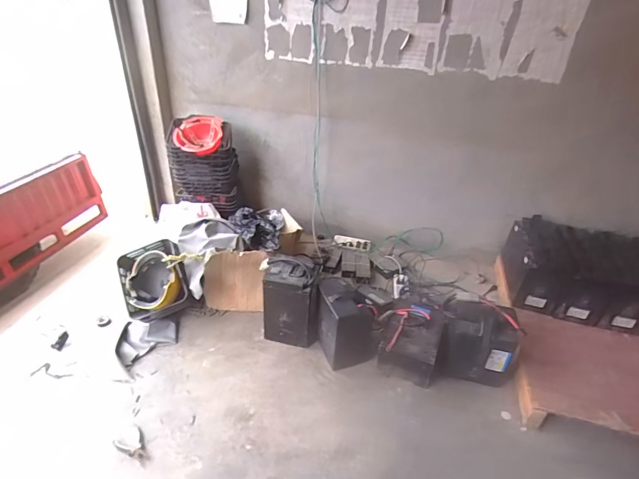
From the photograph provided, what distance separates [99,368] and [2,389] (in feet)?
1.06

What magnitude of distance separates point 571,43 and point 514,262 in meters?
0.98

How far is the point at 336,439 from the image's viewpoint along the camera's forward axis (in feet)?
4.36

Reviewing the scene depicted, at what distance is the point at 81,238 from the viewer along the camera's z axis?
2.20 metres

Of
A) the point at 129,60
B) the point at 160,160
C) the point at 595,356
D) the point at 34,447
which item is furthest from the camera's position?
the point at 160,160

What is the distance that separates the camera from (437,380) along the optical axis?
1499mm

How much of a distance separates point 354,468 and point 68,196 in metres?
1.97

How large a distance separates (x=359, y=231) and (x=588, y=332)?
1.17 metres

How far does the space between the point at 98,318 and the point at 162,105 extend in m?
1.11

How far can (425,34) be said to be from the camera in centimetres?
178.0

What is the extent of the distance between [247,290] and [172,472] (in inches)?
28.86

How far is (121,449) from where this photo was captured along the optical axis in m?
1.24

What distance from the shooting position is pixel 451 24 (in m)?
1.74

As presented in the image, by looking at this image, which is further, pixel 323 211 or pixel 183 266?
pixel 323 211

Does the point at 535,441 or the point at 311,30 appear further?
the point at 311,30

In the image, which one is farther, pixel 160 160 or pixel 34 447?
pixel 160 160

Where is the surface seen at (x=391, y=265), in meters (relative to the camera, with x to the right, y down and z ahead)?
(0.374, 0.136, 2.000)

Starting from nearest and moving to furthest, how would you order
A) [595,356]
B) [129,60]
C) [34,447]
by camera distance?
[34,447], [595,356], [129,60]

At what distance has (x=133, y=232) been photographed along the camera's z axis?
2.37 m

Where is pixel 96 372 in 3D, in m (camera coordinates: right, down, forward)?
(-0.838, 0.501, 1.441)

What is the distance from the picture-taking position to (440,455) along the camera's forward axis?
128.8cm

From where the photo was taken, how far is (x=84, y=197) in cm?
219.2

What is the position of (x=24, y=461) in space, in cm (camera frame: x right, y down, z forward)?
(-91.3, 68.8, 118.9)
